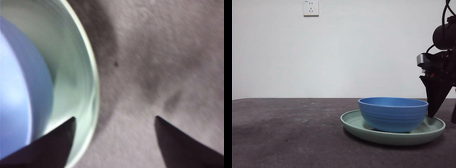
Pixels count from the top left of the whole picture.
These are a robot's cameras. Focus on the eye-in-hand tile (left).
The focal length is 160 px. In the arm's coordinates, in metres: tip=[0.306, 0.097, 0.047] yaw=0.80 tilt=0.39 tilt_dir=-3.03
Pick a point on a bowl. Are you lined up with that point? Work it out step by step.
Bowl: pixel (14, 105)
Going straight down, the gripper lands at: (123, 113)
Offset right in the image ≈ -0.109 m
Offset up in the image ≈ 0.000 m
Image right, in the arm's axes = (cos(yaw), sin(yaw)) = (cos(0.80), sin(0.80)) = (0.697, 0.717)
Image up, in the arm's axes = (-sin(yaw), cos(yaw)) = (-0.717, 0.697)
Move = offset right × image right + offset up × image up = -0.109 × (0.697, 0.717) + 0.000 × (-0.717, 0.697) = (-0.076, -0.078) m
New position = tip + move = (0.306, 0.097) + (-0.076, -0.078) = (0.230, 0.019) m
Distance to move = √((-0.076)² + (-0.078)²) = 0.109 m
Lined up (within 0.02 m)? 0.109 ≥ 0.02, so no
